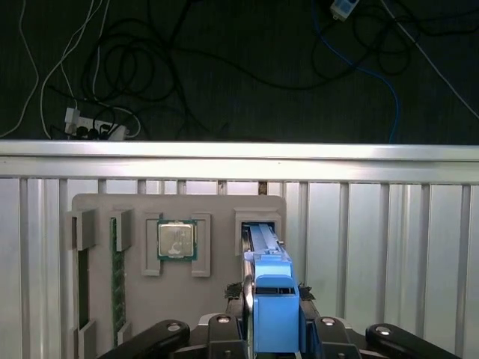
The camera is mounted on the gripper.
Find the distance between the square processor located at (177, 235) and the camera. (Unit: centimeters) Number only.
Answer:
27.1
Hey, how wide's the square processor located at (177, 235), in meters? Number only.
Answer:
0.035
